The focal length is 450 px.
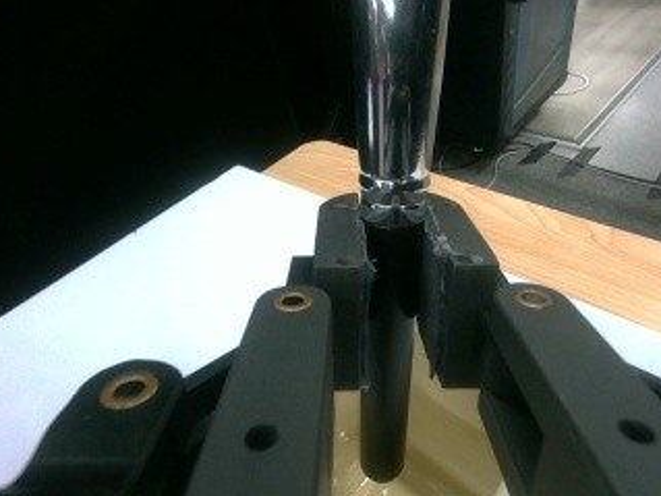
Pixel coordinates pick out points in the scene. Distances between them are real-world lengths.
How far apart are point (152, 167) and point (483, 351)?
2.658 feet

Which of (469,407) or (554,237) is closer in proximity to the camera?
(469,407)

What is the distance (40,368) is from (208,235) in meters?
0.154

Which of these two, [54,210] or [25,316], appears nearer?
[25,316]

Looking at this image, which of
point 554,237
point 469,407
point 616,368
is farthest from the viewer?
point 554,237

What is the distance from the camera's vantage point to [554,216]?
359 mm

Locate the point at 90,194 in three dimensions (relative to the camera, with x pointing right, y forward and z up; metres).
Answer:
(-0.376, 0.725, 0.085)

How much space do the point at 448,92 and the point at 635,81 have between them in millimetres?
948

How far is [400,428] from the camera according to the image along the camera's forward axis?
118 mm

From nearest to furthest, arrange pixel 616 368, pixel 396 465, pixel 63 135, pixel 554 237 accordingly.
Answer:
1. pixel 616 368
2. pixel 396 465
3. pixel 554 237
4. pixel 63 135

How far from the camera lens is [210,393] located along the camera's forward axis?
0.071 metres

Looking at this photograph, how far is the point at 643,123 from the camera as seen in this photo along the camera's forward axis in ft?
5.143

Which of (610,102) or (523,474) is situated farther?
(610,102)

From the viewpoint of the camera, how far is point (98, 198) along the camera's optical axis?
73.8 cm

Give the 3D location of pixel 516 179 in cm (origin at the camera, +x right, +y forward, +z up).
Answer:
(62.5, 147.4, 22.9)

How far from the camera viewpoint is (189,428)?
0.210 ft

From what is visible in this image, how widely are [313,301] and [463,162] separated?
5.388 ft

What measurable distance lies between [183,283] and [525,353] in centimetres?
32.6

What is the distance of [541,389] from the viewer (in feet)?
0.188

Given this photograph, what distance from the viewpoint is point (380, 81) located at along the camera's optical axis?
81 mm

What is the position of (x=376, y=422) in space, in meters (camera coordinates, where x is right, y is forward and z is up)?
(0.012, 0.115, -0.044)

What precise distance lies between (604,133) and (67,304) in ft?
5.761

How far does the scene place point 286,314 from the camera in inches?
2.85
